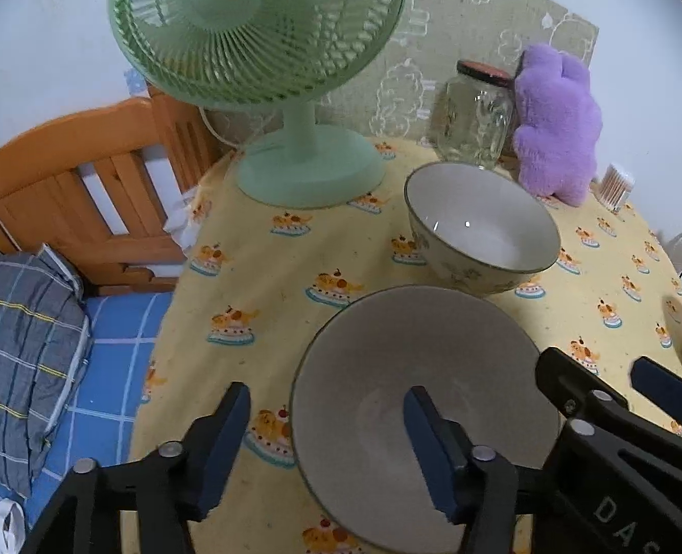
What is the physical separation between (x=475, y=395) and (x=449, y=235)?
13.9 centimetres

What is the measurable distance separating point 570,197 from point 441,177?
25.5 cm

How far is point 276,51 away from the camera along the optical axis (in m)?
0.161

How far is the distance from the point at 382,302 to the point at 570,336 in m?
0.200

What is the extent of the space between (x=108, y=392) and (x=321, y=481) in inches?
22.13

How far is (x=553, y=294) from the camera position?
0.817 feet

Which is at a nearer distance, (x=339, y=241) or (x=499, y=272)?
(x=499, y=272)

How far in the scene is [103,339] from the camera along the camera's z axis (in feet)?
1.665

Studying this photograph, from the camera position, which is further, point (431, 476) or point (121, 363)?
point (121, 363)

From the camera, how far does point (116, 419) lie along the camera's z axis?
0.410 meters

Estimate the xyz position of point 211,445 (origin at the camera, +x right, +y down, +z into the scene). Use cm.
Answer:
(-3.4, 4.4, 7.0)

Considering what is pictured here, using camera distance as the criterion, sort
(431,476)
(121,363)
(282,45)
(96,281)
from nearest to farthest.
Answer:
(431,476)
(282,45)
(121,363)
(96,281)

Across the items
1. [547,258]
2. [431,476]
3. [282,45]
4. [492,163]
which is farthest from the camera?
[492,163]

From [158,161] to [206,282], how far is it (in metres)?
0.331

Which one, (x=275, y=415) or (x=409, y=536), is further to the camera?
(x=275, y=415)

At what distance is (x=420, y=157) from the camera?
0.381m

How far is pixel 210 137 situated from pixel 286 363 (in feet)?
1.192

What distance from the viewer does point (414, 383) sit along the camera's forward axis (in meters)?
0.161

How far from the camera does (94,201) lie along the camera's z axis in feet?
1.568

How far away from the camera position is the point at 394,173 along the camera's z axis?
0.350m

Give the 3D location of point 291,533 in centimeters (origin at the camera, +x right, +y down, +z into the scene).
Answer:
(-2.6, 14.3, 13.2)

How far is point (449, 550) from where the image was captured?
0.079 metres

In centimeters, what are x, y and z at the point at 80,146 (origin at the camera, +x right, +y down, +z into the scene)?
(-42.9, -23.6, 35.8)
